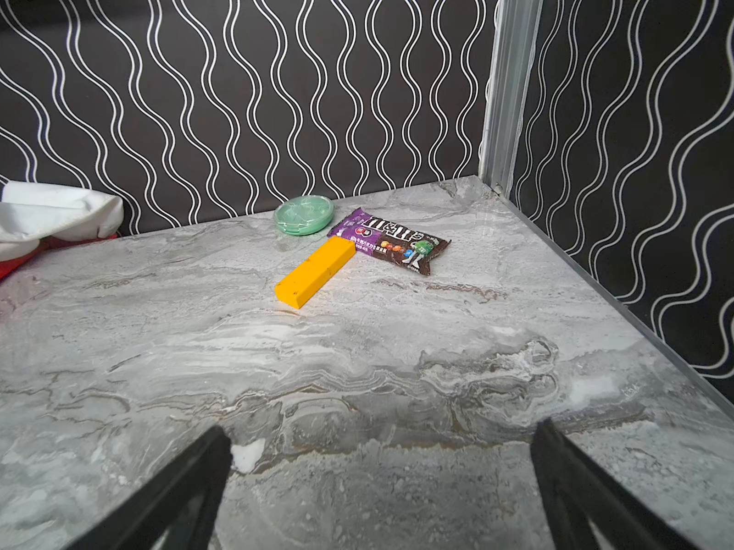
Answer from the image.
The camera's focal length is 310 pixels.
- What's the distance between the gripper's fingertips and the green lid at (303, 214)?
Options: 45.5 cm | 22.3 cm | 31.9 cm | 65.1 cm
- 31.9 cm
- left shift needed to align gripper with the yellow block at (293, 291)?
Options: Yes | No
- Yes
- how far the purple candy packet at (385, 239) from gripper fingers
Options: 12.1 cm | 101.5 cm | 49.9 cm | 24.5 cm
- 24.5 cm
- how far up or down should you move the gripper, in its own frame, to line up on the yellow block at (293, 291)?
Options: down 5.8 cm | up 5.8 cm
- down 5.8 cm
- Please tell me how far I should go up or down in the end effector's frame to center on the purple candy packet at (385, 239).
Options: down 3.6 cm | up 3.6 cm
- down 3.6 cm
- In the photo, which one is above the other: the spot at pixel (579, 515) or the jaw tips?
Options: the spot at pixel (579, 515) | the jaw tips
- the jaw tips
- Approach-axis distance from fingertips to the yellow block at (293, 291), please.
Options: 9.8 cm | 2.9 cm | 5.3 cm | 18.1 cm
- 18.1 cm
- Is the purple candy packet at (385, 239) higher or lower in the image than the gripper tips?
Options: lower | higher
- higher
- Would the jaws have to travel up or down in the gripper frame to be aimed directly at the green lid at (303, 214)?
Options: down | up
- down
